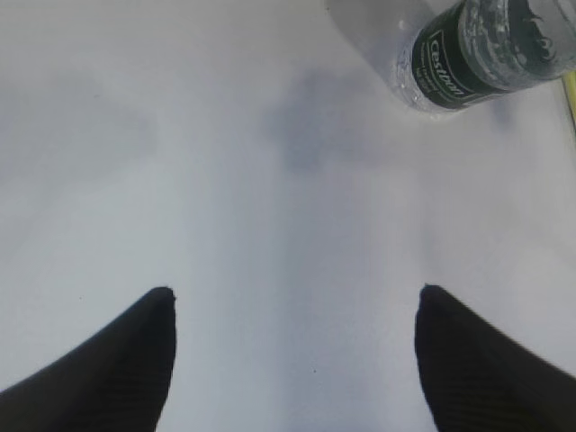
The bottle @ (484, 49) lies to the gripper's right.
The along-axis distance from the fingertips to the bottle @ (484, 49) works out to 128 millimeters.
